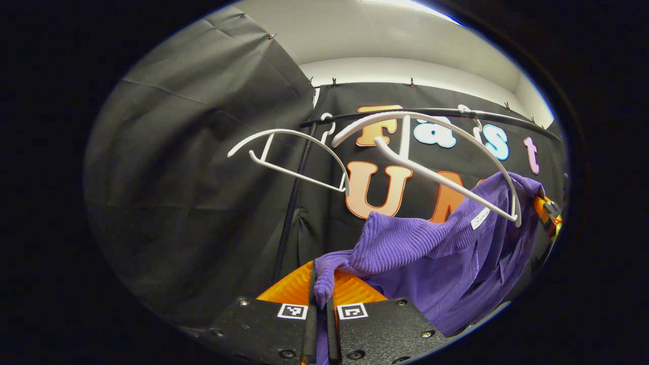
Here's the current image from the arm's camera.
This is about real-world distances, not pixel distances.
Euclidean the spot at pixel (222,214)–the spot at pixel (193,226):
14 cm
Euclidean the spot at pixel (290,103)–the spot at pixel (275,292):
95 cm
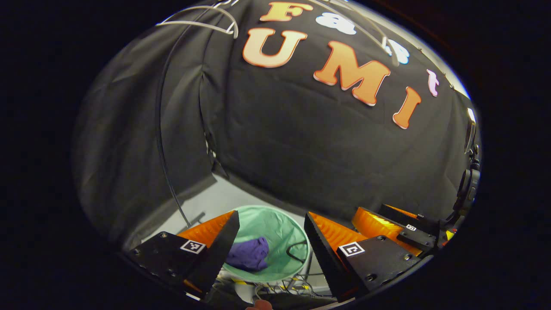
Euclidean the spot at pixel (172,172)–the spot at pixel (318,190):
88 cm
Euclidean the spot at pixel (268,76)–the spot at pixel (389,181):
90 cm
